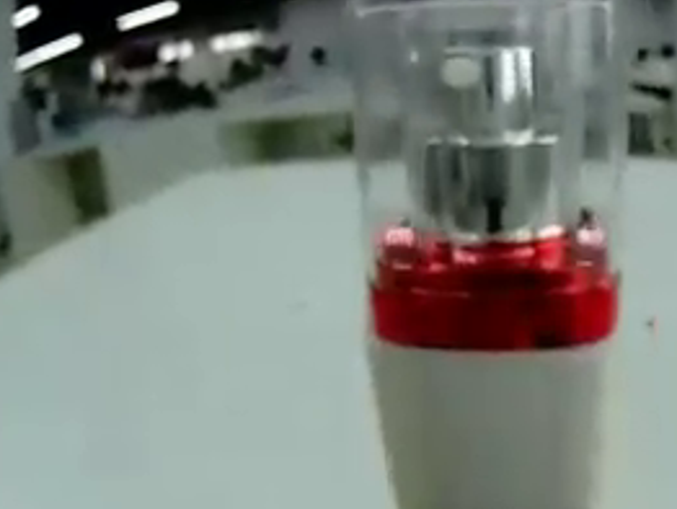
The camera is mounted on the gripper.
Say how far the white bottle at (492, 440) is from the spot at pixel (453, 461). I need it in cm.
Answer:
Looks like 0.7 cm.
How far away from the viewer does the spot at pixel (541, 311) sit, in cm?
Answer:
It's about 6.6 cm away.
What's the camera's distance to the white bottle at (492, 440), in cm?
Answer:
It's about 7.1 cm away.
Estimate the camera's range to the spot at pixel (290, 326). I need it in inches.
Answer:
Maybe 14.4 in.
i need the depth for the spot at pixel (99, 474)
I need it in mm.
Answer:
Somewhere near 243 mm.
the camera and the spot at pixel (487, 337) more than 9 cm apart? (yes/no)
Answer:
No
